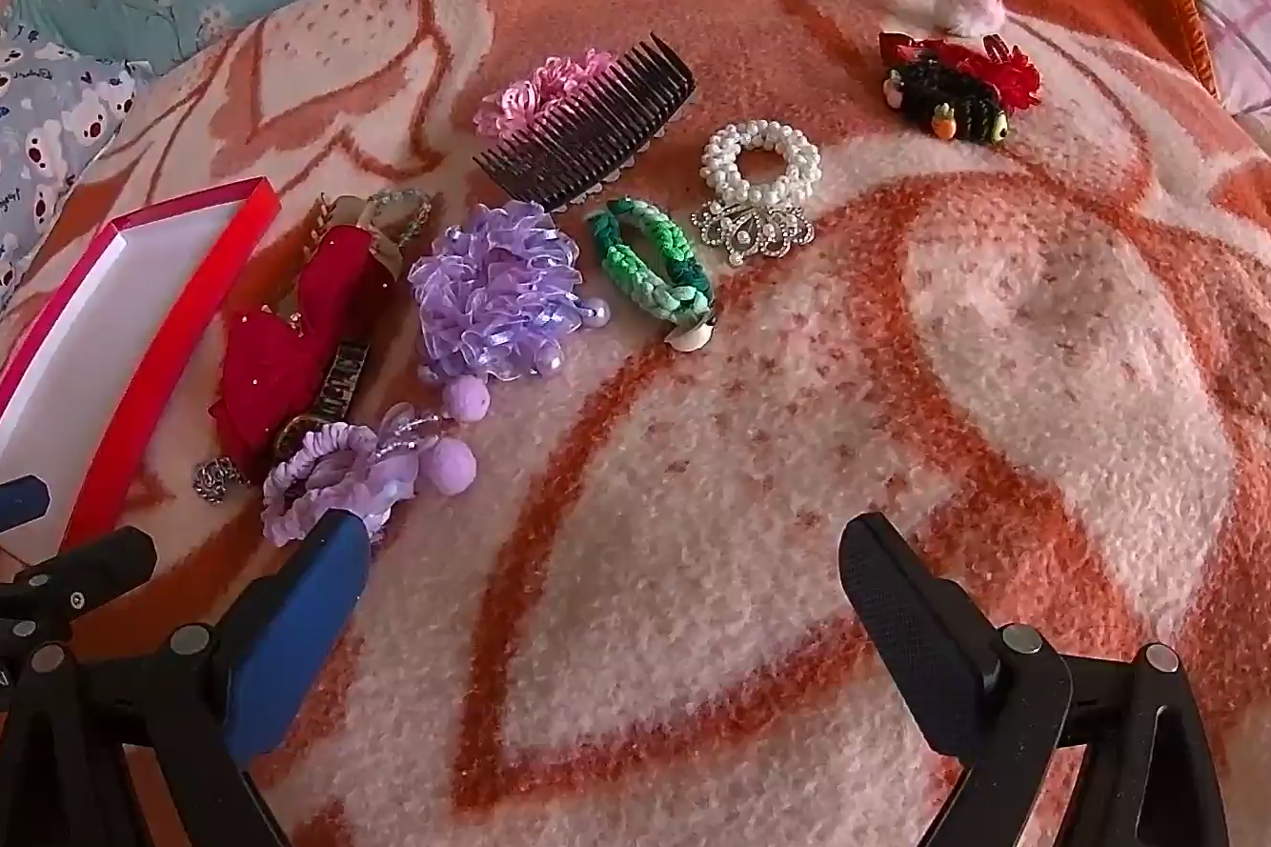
Question: Find the distance between the green braided clip and the camera.
Answer: Around 20.2 cm.

Question: Compute the depth of the orange blanket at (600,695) in camera coordinates.
Answer: Around 12.6 cm.

Question: How long would a straight line from the green braided clip at (680,299) to the dark comb at (595,135) be?
Answer: Around 12.8 cm.

Question: Tell me the distance from the viewpoint to the pink scrunchie at (527,101).
Answer: Around 31.4 cm.

